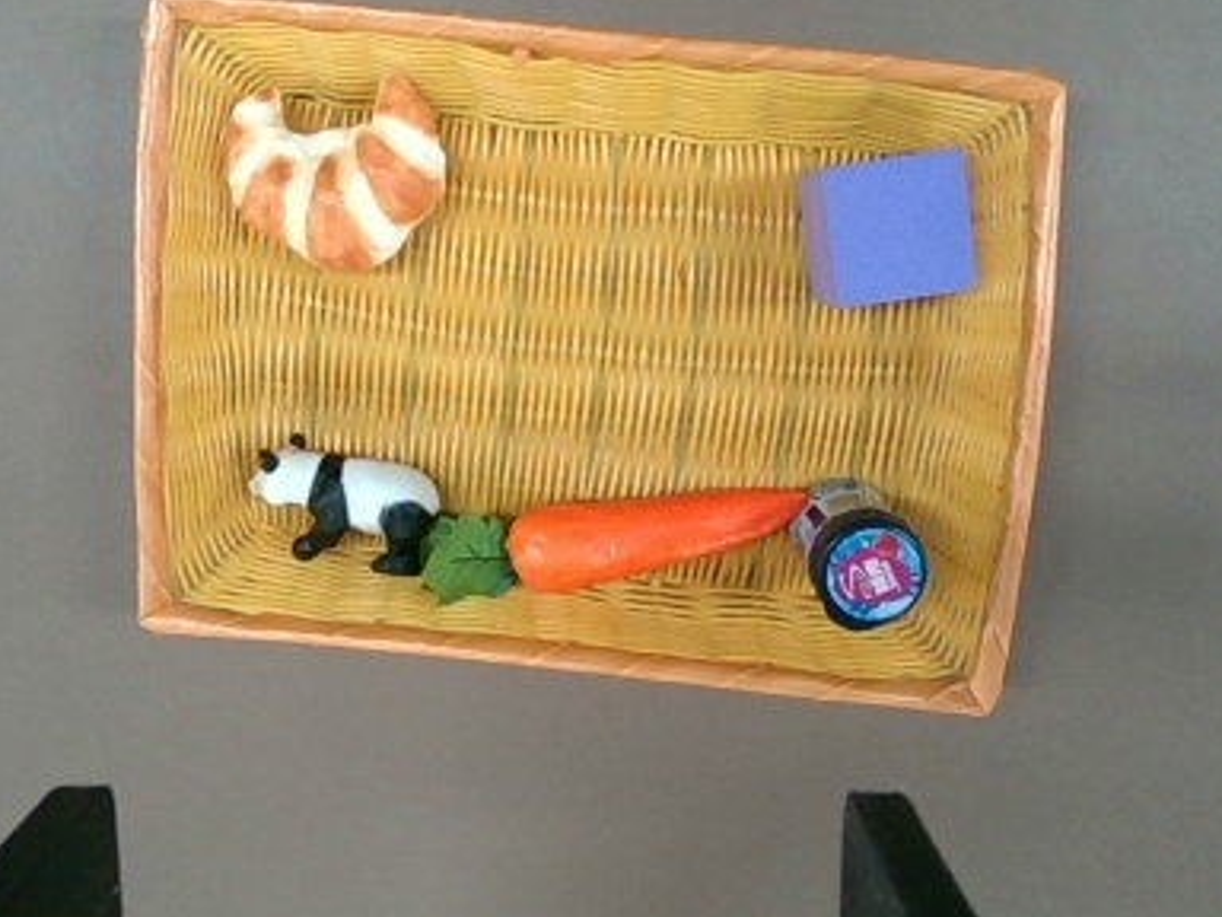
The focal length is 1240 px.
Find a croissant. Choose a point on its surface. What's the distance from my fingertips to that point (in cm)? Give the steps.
Where the fingertips would meet: pixel (480, 865), depth: about 16.4 cm
Croissant: pixel (345, 192), depth: about 54.6 cm
Forward = object depth - fingertip depth = 54.6 - 16.4 = 38.2 cm
Right of the fingertips: about -8.4 cm
Down from the fingertips: about -15.3 cm
Straight-line distance = sqrt(forward^2 + right^2 + down^2) = sqrt(38.2^2 + (-8.4)^2 + (-15.3)^2) = 42.0 cm
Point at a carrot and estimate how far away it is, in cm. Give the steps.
Pixel: (564, 546)
Opposite edges: (507, 552), (780, 528)
Size in pixels = sqrt((780 - 507)^2 + (552 - 528)^2) = 274 px
Actual size: about 13.0 cm
Distance = focal length * actual size / size in pixels = 1240 * 13.0 / 274 = 58.8 cm
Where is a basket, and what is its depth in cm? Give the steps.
Pixel: (599, 323)
Opposite edges: (137, 311), (1040, 395)
Size in pixels = sqrt((1040 - 137)^2 + (395 - 311)^2) = 907 px
Actual size: about 39.5 cm
Distance = focal length * actual size / size in pixels = 1240 * 39.5 / 907 = 54.0 cm
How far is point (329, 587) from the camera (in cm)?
58.5
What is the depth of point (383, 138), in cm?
54.7
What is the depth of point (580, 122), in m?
0.578
